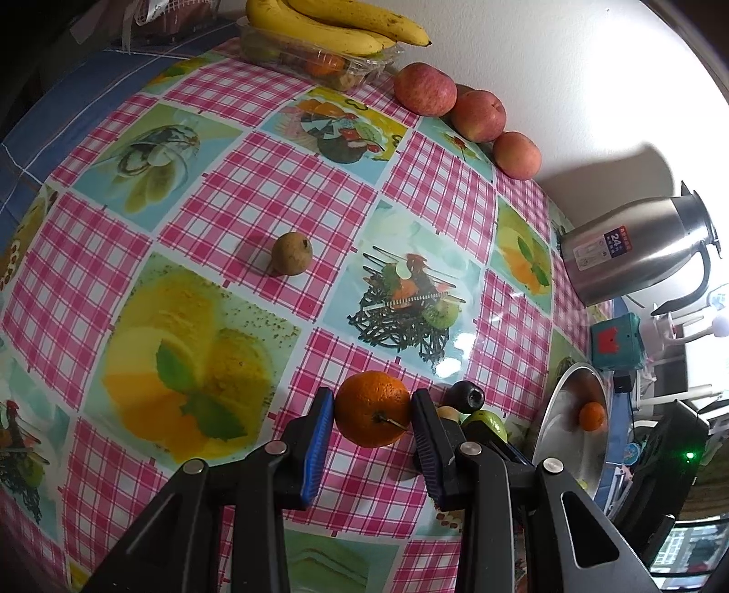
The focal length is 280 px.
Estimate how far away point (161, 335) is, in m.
0.131
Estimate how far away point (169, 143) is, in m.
0.148
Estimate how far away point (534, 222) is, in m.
0.322
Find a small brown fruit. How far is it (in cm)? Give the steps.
Position in the image: (292, 247)
Edge pixels: (292, 231), (292, 275)
Span in pixels = 275 - 231 = 44 px
Physical span ≈ 2.6 cm
Distance from the camera = focal length × physical span / span in pixels = 280 × 2.6 / 44 = 16.5 cm
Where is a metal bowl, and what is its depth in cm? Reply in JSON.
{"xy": [555, 433], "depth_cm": 25.7}
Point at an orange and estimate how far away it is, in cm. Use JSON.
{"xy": [370, 396], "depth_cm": 11.1}
